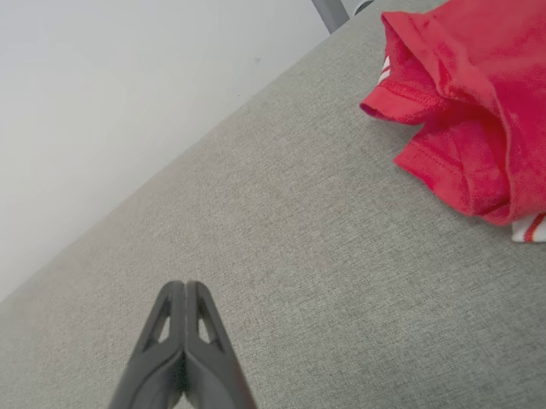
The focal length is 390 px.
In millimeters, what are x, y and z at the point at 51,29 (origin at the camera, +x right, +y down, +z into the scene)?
(-303, -247, 494)

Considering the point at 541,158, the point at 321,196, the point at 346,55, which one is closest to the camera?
the point at 541,158

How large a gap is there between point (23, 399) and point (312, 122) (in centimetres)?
34.0

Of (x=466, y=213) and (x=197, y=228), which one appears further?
(x=197, y=228)

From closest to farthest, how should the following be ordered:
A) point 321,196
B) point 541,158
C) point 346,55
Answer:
point 541,158 < point 321,196 < point 346,55

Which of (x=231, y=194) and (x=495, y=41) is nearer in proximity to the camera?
(x=495, y=41)

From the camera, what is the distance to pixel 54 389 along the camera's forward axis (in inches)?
10.98

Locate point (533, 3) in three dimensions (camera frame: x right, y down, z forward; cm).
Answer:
(12.3, -9.6, 21.7)

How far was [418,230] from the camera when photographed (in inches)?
8.48

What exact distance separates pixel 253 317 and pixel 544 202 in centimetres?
14.3

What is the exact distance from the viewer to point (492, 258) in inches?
7.49

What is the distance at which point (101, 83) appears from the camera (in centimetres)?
55.7

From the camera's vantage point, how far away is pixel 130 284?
1.012 feet

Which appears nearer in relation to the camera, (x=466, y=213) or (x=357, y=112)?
(x=466, y=213)

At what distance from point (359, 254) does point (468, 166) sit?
6.5 centimetres

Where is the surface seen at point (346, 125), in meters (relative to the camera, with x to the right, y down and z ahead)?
(0.049, -0.054, 0.292)

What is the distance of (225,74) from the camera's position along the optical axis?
60.9 cm

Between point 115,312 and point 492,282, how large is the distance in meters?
0.25

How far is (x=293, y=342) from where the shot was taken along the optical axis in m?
0.21

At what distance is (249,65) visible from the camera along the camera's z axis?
2.013 ft

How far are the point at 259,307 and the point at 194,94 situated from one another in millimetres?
464

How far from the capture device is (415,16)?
0.26m

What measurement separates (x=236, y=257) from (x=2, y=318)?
37.7cm
